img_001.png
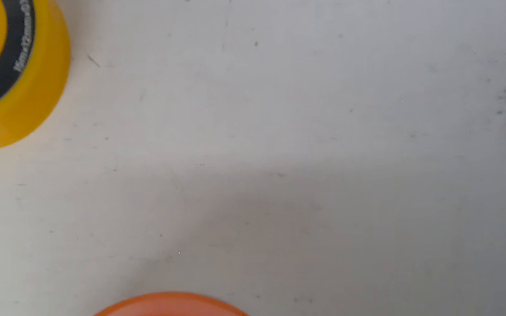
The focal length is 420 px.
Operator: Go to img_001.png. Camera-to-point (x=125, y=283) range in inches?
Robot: roughly 4.7 inches
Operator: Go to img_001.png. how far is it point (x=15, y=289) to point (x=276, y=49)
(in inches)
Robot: roughly 4.2 inches
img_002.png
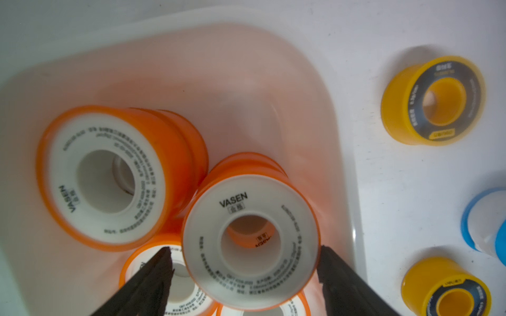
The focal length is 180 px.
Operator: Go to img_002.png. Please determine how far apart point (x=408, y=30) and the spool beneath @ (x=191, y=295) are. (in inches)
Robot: roughly 9.3 inches
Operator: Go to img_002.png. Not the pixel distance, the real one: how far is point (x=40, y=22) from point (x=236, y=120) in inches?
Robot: roughly 6.0 inches
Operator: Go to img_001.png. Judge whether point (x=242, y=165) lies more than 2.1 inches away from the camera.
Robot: yep
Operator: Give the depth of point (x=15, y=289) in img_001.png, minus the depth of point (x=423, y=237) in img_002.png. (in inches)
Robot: -1.4 inches
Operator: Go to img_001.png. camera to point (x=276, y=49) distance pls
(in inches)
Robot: roughly 5.4 inches
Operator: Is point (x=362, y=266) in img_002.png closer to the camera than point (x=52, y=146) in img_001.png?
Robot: nope
